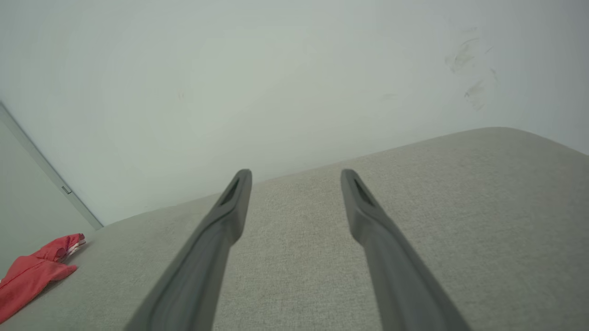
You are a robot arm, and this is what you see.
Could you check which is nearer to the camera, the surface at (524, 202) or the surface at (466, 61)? the surface at (524, 202)
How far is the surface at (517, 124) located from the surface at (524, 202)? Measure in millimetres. ~506 millimeters
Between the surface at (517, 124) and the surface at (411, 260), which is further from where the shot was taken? the surface at (517, 124)
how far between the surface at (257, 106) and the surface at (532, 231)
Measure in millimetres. ~592 millimeters
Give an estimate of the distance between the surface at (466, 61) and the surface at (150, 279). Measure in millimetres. ~807 millimeters
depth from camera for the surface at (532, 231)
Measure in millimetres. ~217 millimeters
